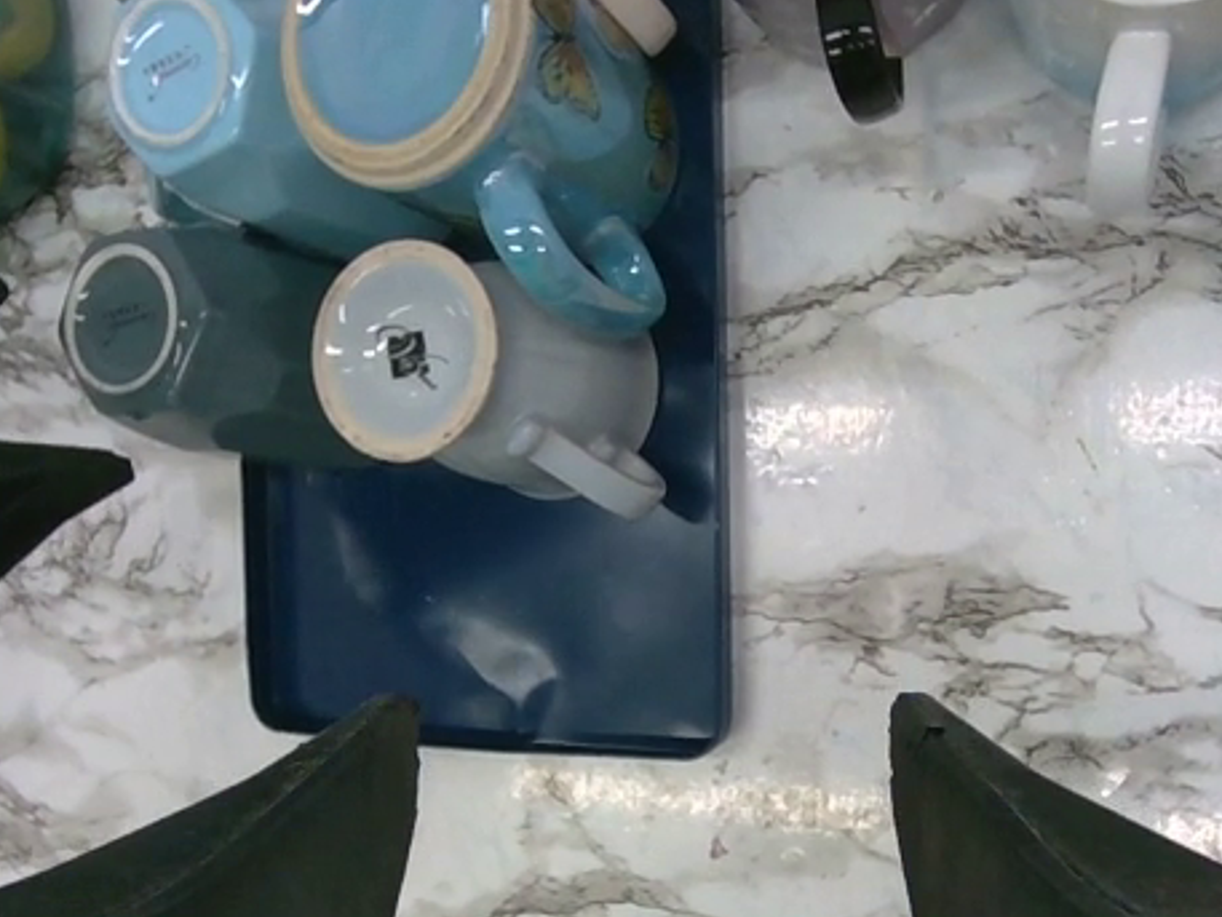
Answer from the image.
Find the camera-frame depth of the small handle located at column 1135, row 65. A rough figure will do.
256 millimetres

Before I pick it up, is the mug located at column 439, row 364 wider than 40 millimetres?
yes

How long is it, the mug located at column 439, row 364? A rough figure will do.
118 millimetres

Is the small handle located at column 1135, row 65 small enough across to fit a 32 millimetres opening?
yes

